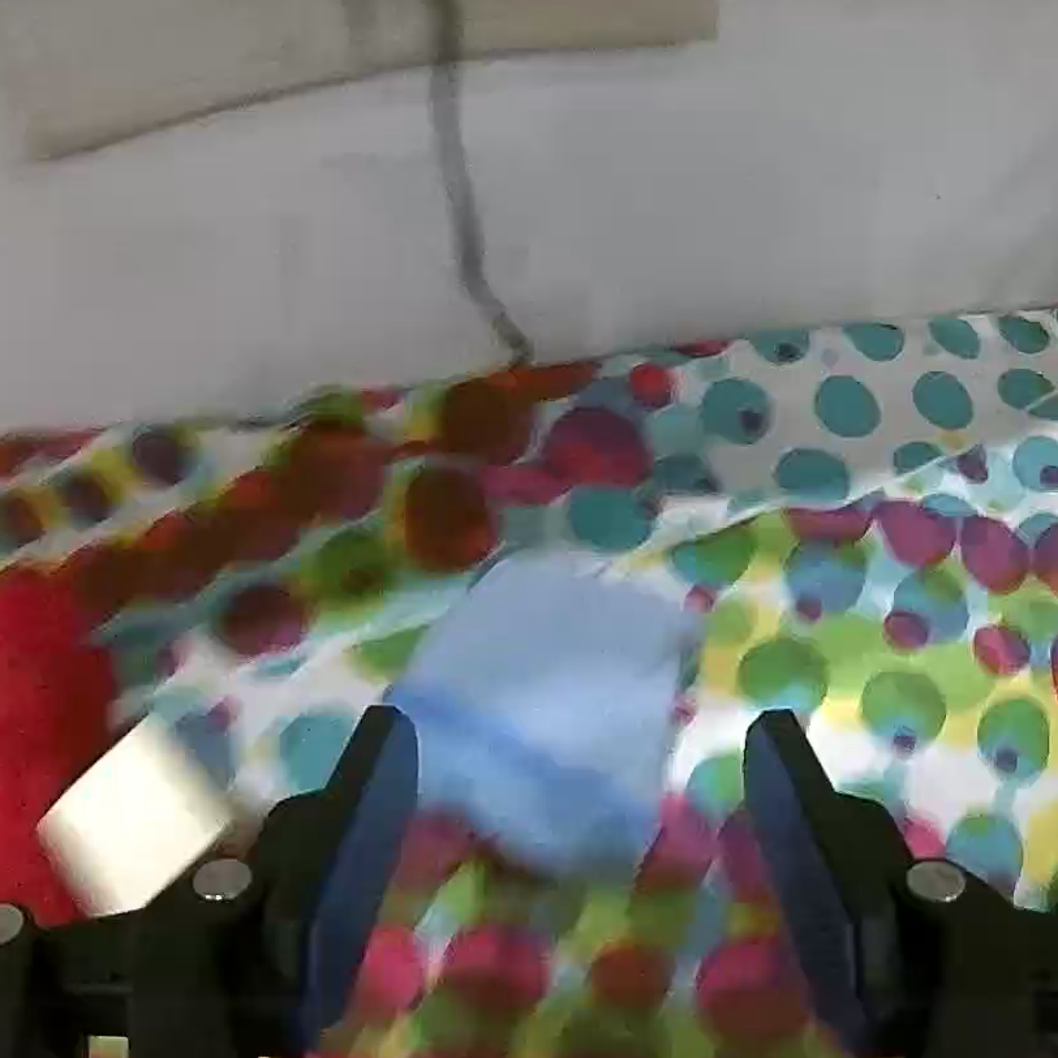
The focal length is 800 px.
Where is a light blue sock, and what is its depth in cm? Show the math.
Location: (541, 719)
Endpoints: (484, 837), (616, 573)
Size in the image = sqrt((616 - 484)**2 + (837 - 573)**2) = 295 px
Real size ~ 5.7 cm
Depth = focal length * real size / size in the image = 800 * 5.7 / 295 = 15.5 cm
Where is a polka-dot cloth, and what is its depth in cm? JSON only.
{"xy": [919, 654], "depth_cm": 18.9}
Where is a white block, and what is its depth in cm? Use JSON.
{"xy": [137, 824], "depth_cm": 10.4}
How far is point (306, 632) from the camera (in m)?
0.19
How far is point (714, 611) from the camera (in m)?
0.20
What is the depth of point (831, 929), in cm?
7.0
